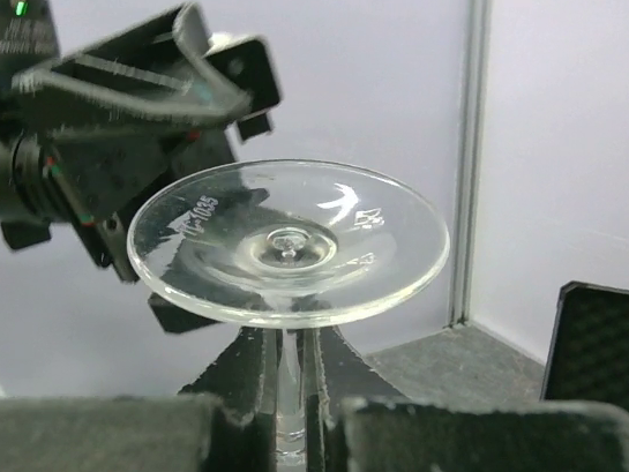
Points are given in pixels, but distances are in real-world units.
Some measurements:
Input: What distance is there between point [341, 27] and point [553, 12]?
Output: Close to 12.5 in.
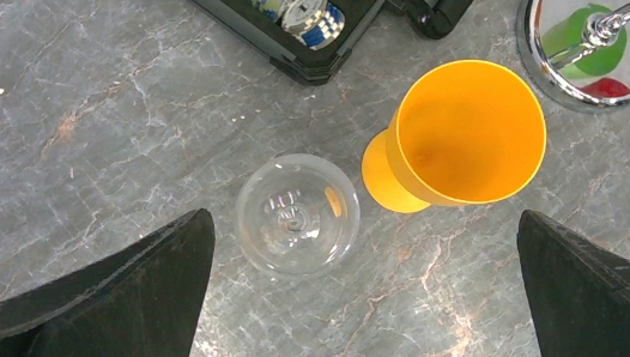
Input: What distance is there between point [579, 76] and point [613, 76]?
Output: Close to 1.4 in.
